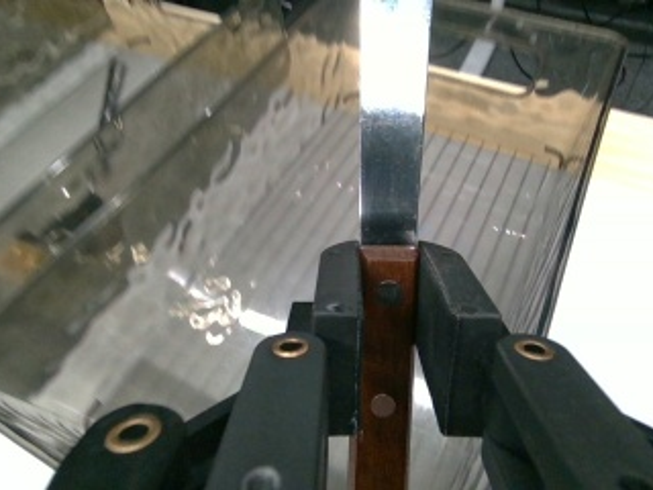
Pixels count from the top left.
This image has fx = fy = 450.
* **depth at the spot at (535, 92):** 244 mm
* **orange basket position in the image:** orange basket not found
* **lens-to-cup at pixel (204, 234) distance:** not in the image
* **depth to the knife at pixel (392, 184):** 94 mm
